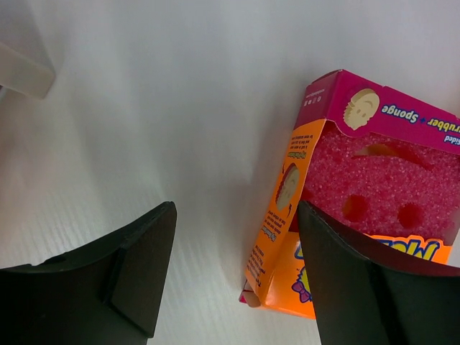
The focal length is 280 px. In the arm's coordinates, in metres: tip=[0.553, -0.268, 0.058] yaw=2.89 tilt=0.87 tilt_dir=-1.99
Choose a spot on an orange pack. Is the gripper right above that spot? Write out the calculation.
Orange pack: pixel (363, 107)
Where the gripper would land: (226, 202)
Error right in the image ≈ 0.066 m
Error up in the image ≈ 0.053 m
Image right, in the arm's axes = (cos(yaw), sin(yaw)) = (cos(2.89), sin(2.89)) = (-0.969, 0.249)
Image up, in the arm's axes = (-sin(yaw), cos(yaw)) = (-0.249, -0.969)
Move = error right × image right + error up × image up = 0.066 × (-0.969, 0.249) + 0.053 × (-0.249, -0.969) = (-0.077, -0.035) m
Target = tip + move = (0.553, -0.268) + (-0.077, -0.035) = (0.476, -0.303) m
Length of the move = √((-0.077)² + (-0.035)²) = 0.085 m
Lined up (within 0.02 m)? 0.085 ≥ 0.02, so no
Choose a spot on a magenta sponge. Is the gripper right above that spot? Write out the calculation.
Magenta sponge: pixel (385, 186)
Where the gripper would land: (226, 202)
Error right in the image ≈ 0.082 m
Error up in the image ≈ 0.012 m
Image right, in the arm's axes = (cos(yaw), sin(yaw)) = (cos(2.89), sin(2.89)) = (-0.969, 0.249)
Image up, in the arm's axes = (-sin(yaw), cos(yaw)) = (-0.249, -0.969)
Move = error right × image right + error up × image up = 0.082 × (-0.969, 0.249) + 0.012 × (-0.249, -0.969) = (-0.082, 0.009) m
Target = tip + move = (0.553, -0.268) + (-0.082, 0.009) = (0.471, -0.259) m
Length of the move = √((-0.082)² + 0.009²) = 0.082 m
Lined up (within 0.02 m)? 0.082 ≥ 0.02, so no
